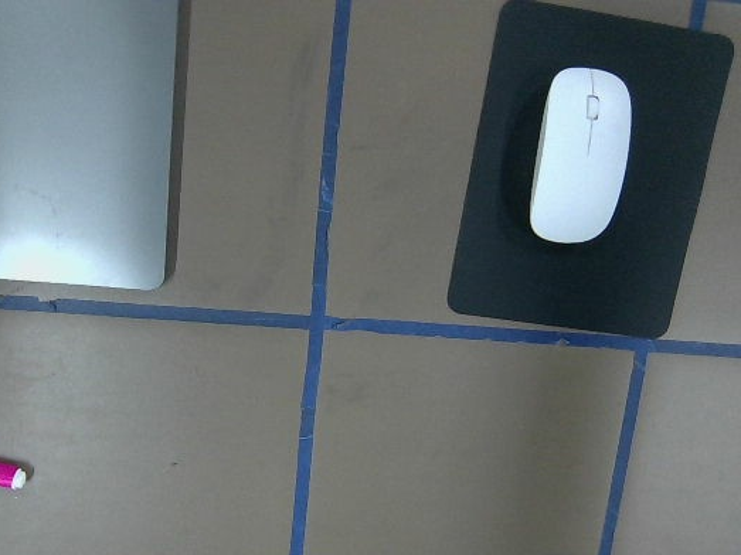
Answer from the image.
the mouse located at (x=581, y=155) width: 6.1 centimeters.
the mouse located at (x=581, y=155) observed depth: 42.4 centimeters.
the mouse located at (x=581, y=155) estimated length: 11.2 centimeters.
